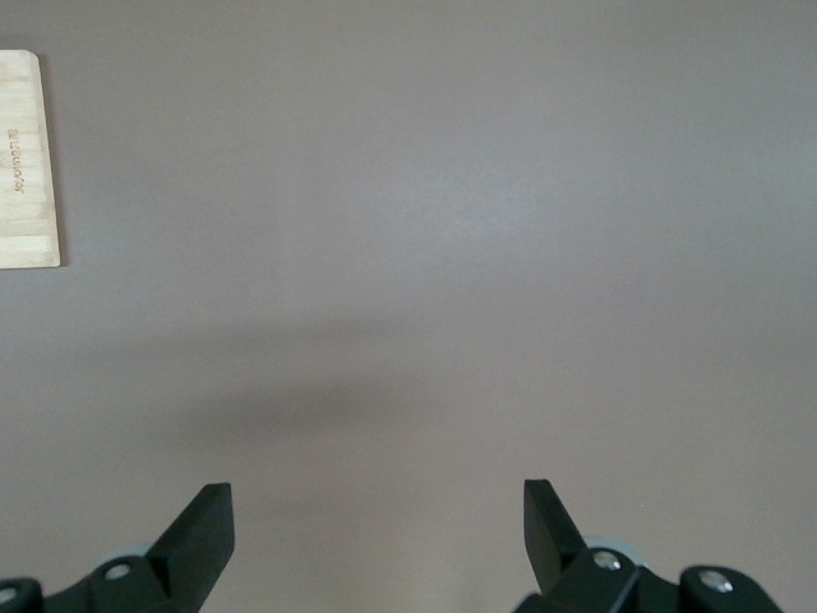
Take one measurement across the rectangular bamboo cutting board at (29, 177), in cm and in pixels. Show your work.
Physical size ~ 23.8 cm
Opposite edges: (29, 52), (29, 267)
Size in the image = 267 - 52 = 215 px
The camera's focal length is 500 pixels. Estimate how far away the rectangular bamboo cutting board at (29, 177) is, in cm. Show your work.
Distance = focal length * physical size / size in the image = 500 * 23.8 / 215 = 55.3 cm
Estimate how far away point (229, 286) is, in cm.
58.6
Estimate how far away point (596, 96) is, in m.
0.57
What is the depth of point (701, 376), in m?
0.61
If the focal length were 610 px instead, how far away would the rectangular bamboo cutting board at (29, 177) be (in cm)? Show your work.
Distance = focal length * physical size / size in the image = 610 * 23.8 / 215 = 67.5 cm
